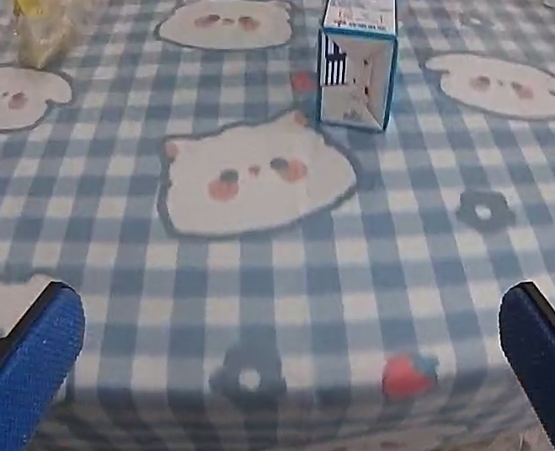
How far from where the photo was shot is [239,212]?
0.259 metres

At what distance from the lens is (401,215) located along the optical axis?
0.842ft

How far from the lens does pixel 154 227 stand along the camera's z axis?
0.253 metres

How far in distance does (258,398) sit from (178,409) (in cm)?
3.5

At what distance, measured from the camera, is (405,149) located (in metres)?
0.285

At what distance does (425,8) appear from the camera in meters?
0.384

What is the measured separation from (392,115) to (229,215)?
0.119 meters

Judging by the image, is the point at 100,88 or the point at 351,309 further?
the point at 100,88

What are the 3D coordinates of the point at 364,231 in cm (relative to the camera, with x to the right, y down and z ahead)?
(4.2, 0.3, 25.1)

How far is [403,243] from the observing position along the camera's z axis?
0.808ft

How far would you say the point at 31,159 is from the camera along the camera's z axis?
28.1 centimetres

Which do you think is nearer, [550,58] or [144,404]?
[144,404]

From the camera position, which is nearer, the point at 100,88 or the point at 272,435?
the point at 272,435

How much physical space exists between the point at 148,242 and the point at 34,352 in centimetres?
15.7

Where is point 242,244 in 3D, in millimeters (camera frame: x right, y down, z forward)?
(-16, 9, 247)

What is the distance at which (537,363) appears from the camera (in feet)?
0.301

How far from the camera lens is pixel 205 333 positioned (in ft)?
0.716

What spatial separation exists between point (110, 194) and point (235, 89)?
10.7 centimetres

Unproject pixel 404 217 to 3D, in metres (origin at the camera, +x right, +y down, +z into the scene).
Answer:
(0.064, -0.003, 0.256)

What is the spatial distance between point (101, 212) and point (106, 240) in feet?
0.063

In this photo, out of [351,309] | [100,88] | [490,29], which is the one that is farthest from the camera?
[490,29]

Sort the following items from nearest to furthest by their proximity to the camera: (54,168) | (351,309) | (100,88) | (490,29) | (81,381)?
1. (81,381)
2. (351,309)
3. (54,168)
4. (100,88)
5. (490,29)

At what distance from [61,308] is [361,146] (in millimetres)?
215
